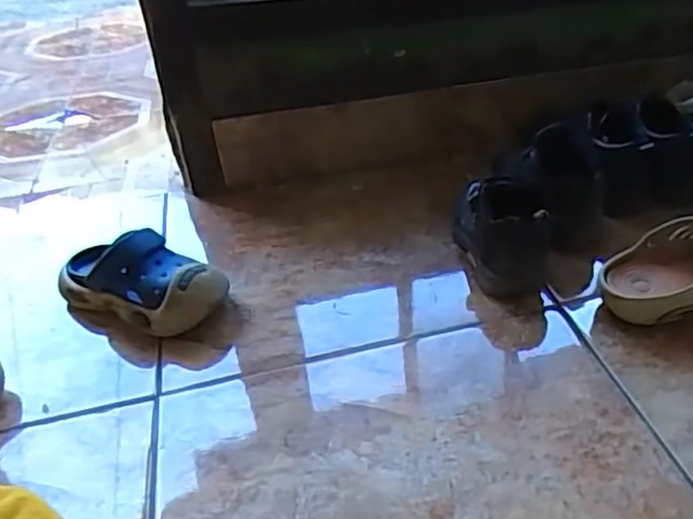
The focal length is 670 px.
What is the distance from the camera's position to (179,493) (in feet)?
1.814

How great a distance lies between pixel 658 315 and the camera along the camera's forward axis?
62.3 centimetres

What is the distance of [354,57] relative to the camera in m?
0.887

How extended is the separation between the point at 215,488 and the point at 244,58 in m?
0.539

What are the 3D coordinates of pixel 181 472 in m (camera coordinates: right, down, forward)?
(-0.133, 0.175, 0.567)

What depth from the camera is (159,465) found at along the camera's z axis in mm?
578

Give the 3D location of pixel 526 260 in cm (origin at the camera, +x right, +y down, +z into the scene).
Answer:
(18.9, 0.1, 68.6)

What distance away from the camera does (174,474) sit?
567mm

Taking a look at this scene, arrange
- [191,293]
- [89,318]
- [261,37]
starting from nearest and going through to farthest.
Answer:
[191,293], [89,318], [261,37]

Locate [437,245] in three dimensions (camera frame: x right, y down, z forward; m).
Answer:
(0.108, -0.016, 0.785)

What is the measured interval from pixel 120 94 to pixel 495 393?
1134mm

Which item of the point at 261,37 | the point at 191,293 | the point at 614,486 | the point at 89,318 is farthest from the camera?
the point at 261,37

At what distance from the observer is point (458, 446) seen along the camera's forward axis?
551mm

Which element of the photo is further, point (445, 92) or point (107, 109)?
point (107, 109)

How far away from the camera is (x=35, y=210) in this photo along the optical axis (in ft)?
3.386

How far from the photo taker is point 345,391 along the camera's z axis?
0.616 m

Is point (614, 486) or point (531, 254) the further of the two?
point (531, 254)

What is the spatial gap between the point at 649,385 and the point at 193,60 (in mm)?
646

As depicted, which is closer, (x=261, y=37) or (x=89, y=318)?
(x=89, y=318)

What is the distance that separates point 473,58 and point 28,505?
775 mm

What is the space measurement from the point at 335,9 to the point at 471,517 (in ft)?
2.093

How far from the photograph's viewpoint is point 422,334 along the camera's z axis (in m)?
0.678

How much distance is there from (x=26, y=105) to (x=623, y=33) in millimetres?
1217
